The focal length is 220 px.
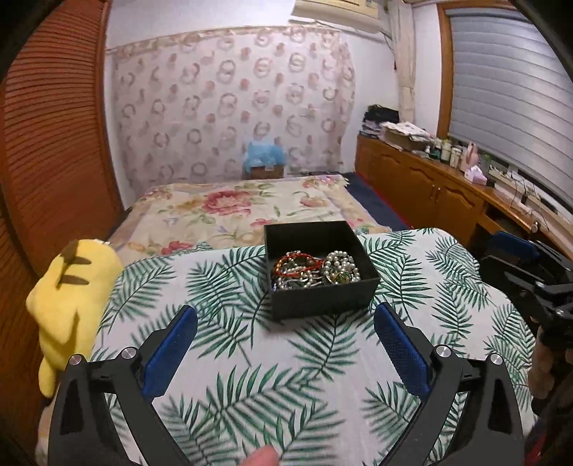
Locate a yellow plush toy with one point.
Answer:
(72, 298)

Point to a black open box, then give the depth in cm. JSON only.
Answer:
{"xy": [324, 301], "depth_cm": 24.4}

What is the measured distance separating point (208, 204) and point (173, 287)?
92.3 centimetres

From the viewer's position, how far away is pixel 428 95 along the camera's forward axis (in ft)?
4.517

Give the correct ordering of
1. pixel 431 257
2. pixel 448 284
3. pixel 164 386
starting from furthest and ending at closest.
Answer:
pixel 431 257
pixel 448 284
pixel 164 386

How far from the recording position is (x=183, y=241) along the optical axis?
0.850 m

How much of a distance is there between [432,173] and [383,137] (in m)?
0.692

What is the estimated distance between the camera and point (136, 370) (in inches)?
2.20

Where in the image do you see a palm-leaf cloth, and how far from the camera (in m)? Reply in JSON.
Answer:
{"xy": [251, 376], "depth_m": 0.197}

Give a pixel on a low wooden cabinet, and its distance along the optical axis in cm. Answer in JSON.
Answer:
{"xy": [430, 186], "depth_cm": 129.2}

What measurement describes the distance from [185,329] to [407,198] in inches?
71.62

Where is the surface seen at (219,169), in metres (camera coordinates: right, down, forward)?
(-0.641, -0.712, 1.965)

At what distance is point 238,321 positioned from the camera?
0.836ft

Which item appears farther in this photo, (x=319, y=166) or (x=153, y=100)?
(x=319, y=166)

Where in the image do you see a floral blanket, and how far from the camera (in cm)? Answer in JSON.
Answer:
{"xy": [244, 208], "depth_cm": 110.6}

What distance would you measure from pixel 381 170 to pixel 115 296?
6.797 feet

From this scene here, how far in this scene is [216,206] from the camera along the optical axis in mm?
1113

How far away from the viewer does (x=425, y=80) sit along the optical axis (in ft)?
4.351

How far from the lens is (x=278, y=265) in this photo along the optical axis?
295mm

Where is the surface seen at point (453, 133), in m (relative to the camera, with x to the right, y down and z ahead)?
(1.466, -0.965, 1.325)

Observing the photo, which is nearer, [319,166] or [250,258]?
[250,258]

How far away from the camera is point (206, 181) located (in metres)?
1.989
